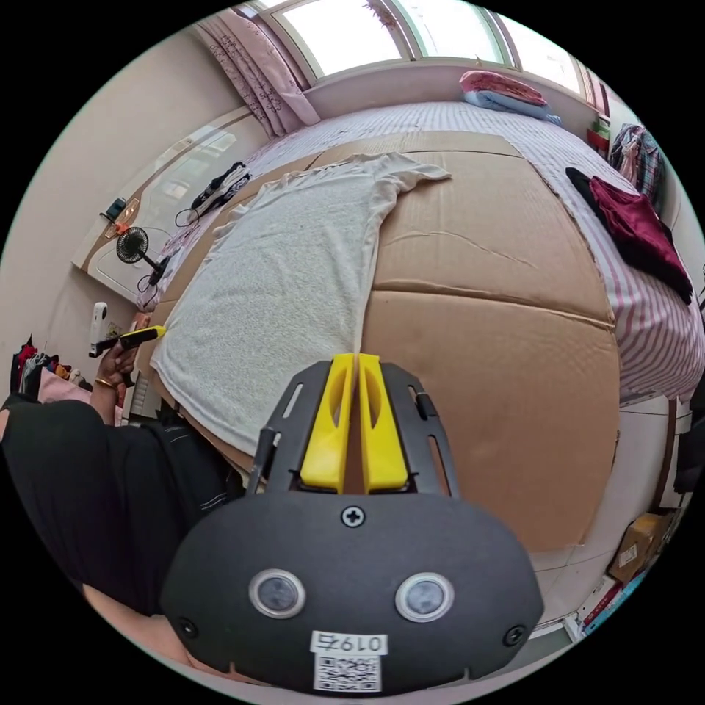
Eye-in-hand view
Between point (288, 443) and point (509, 424), how much farther out is the latter in inches? No need to be exact. Reply in plain English. Measured from the camera, point (509, 424) sits behind point (288, 443) by 3 in.
Need depth of point (314, 247) from the camera. Give it in inches. No need to be exact. Reply in plain English. Measured from the camera, point (314, 247) is 12 in away.
What's the distance from my viewpoint to point (427, 181) in inches? No need to be exact. Reply in plain English. By my estimate, point (427, 181) is 12 in from the camera.
how far past point (333, 527) is point (380, 449), depth-wise
Give it in inches. No need to be exact. Reply in plain English. The front-to-back separation from point (333, 527) back to point (380, 449) is 1 in.
Please tell me the depth of point (205, 255) as seen from the camera. Give it in inches. No need to be exact. Reply in plain English. The range from the camera to point (205, 255) is 21 in.
what's the real distance point (509, 424) to point (205, 255)
Give it in inches. No need to be exact. Reply in plain English. A string stretched from point (509, 424) to point (205, 255) would measure 32 in.
